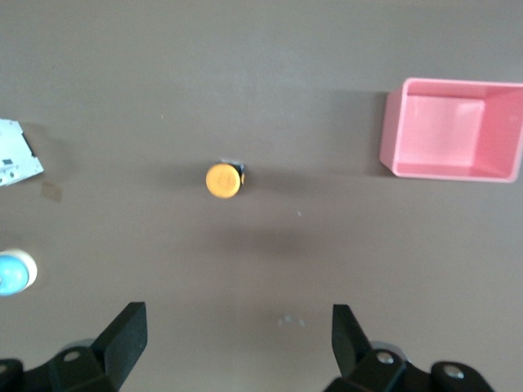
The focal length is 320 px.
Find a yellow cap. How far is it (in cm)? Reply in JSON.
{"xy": [224, 180], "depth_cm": 36.1}
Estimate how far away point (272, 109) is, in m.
0.420
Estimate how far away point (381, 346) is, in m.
0.497
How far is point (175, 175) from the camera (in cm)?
44.1
